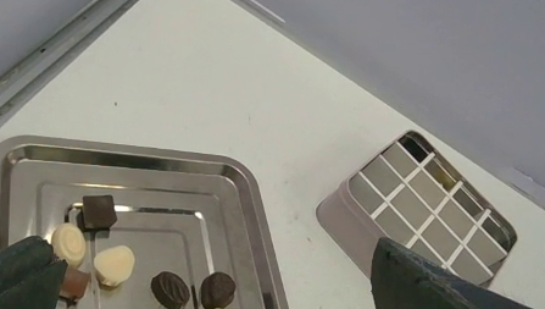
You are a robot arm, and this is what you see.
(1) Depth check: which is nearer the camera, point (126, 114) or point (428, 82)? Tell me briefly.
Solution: Point (126, 114) is closest.
